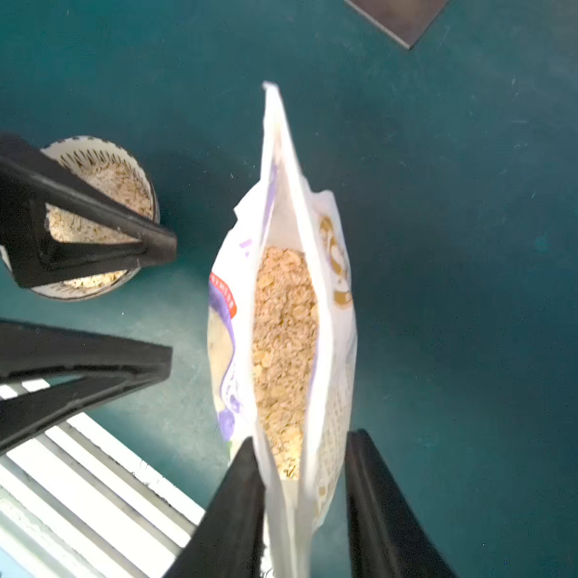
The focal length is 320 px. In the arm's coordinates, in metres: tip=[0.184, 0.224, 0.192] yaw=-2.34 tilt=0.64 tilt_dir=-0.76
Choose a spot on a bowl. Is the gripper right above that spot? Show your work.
Bowl: pixel (94, 143)
Going straight down, the gripper lands at: (297, 462)
Offset right in the picture ≈ -0.158 m
Offset up in the picture ≈ 0.170 m
Picture right, in the arm's axes = (cos(yaw), sin(yaw)) = (cos(-2.34), sin(-2.34)) = (-0.696, -0.718)
Picture up, in the arm's axes = (-sin(yaw), cos(yaw)) = (0.718, -0.696)
Move = offset right · picture right + offset up · picture up = -0.158 · (-0.696, -0.718) + 0.170 · (0.718, -0.696) = (0.232, -0.005) m
Goal = tip + move = (0.184, 0.224) + (0.232, -0.005) = (0.416, 0.219) m
Distance to move = √(0.232² + (-0.005)²) = 0.232 m
Lined up (within 0.02 m)? 0.232 ≥ 0.02, so no
